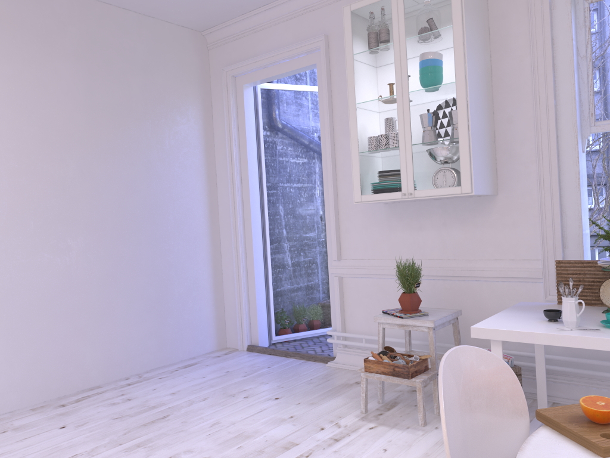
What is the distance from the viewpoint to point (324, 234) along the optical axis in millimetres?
5180

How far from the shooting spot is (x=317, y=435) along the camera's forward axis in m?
2.81

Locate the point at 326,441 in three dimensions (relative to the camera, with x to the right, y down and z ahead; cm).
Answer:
(11, 110, 274)

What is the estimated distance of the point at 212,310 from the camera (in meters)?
4.85

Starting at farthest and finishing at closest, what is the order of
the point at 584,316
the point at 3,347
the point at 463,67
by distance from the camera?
the point at 3,347
the point at 463,67
the point at 584,316

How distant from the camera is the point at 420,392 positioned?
2.86 meters

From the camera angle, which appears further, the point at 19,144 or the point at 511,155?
the point at 19,144

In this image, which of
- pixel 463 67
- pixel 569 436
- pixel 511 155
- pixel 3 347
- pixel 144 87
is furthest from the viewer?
pixel 144 87

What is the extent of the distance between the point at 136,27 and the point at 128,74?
16.3 inches

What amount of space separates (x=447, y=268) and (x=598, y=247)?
133 inches

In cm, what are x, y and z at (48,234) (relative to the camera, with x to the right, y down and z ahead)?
(-180, 4, 372)

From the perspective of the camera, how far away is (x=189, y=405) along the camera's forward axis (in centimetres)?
341

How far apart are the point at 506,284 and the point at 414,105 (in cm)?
125

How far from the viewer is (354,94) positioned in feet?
11.4

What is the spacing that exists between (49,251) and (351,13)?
8.65 feet

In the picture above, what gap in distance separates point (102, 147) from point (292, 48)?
1.68 metres

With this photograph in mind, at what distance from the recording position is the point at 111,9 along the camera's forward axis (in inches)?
164

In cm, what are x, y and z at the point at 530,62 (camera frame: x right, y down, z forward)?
(134, -99, 314)

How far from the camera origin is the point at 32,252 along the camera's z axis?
3.63 m

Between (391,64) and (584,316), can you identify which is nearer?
(584,316)

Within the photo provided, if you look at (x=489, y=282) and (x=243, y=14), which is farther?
(x=243, y=14)

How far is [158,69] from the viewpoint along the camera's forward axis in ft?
14.7

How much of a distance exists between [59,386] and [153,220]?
143 cm
